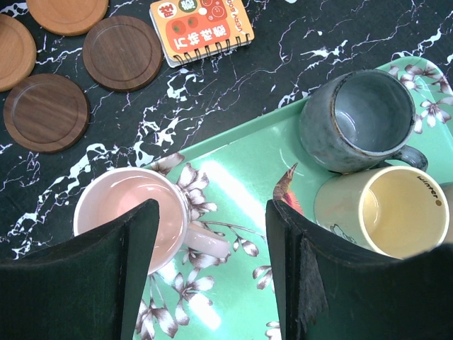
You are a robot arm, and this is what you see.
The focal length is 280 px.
Quick one: is the tray @ 203,297 right or left of the gripper in the frame?
Options: right | left
Answer: left
Which way, left or right, should the tray @ 203,297 be dragged across the image to reach the off-white cup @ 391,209?
Options: right | left
Answer: right
Image-space vertical direction needed to move the notebook onto the tray @ 203,297: up or down?
Options: down | up
Answer: down
camera frame: the location of the off-white cup @ 391,209 relative to the notebook @ 195,30, as left/right, up/down, forward/back distances?
Options: 213 millimetres to the left, 204 millimetres up, 22 millimetres back | 213 millimetres to the right, 204 millimetres down, 22 millimetres back | 213 millimetres to the left, 204 millimetres down, 22 millimetres back | 213 millimetres to the right, 204 millimetres up, 22 millimetres back
Answer: 213 millimetres to the right, 204 millimetres down, 22 millimetres back
which direction does the grey mug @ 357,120 need to be dragged to reach the tray @ 203,297, right or left?
Options: left | right
Answer: left
